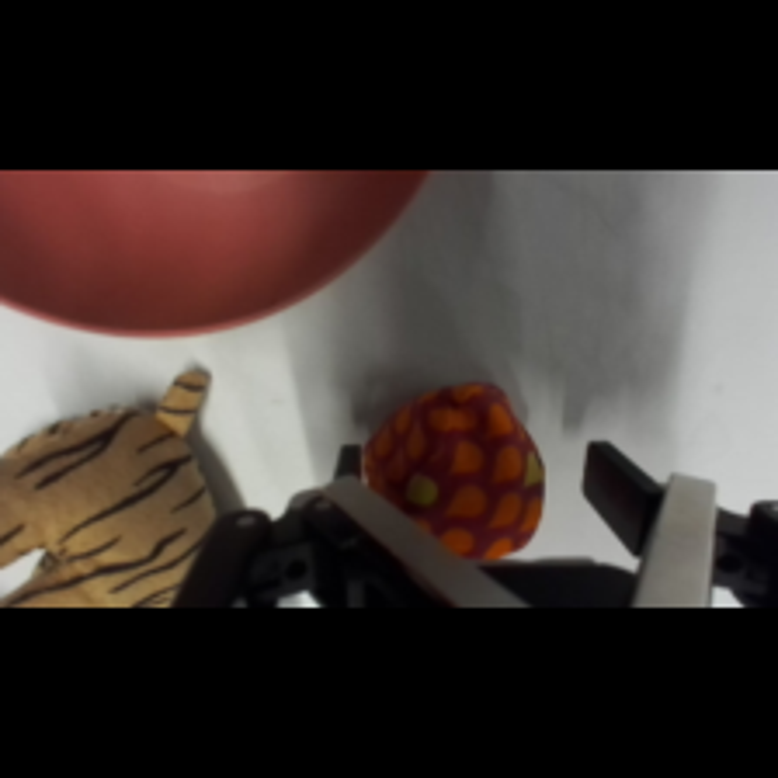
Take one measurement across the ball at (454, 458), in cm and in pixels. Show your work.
Actual size ~ 5.8 cm
Edges: (402, 406), (530, 534)
Size in pixels = sqrt((530 - 402)**2 + (534 - 406)**2) = 181 px
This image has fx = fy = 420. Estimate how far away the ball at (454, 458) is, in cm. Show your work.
Depth = focal length * actual size / size in pixels = 420 * 5.8 / 181 = 13.5 cm
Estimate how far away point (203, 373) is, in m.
0.171
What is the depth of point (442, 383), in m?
0.169
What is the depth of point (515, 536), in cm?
13.5
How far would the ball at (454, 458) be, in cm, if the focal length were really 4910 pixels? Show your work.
Depth = focal length * actual size / size in pixels = 4910 * 5.8 / 181 = 157.3 cm
